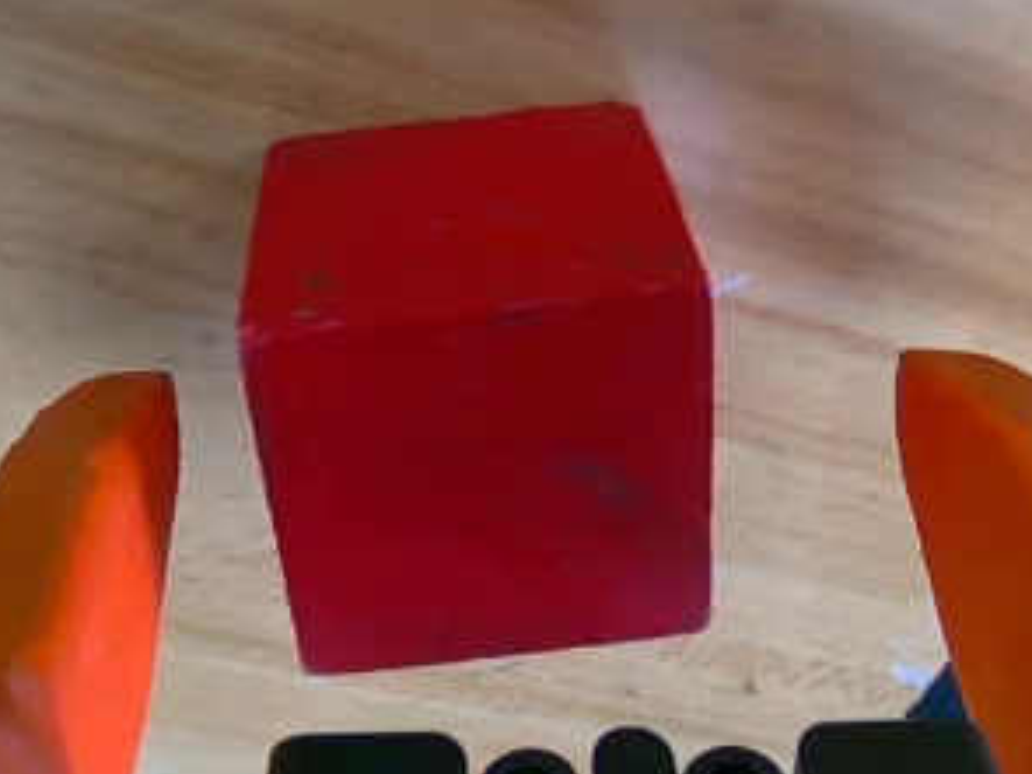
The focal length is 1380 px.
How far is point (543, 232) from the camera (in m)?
0.121
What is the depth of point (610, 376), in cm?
11.4
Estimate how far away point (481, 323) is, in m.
0.110
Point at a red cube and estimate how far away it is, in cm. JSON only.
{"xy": [477, 327], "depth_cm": 11.1}
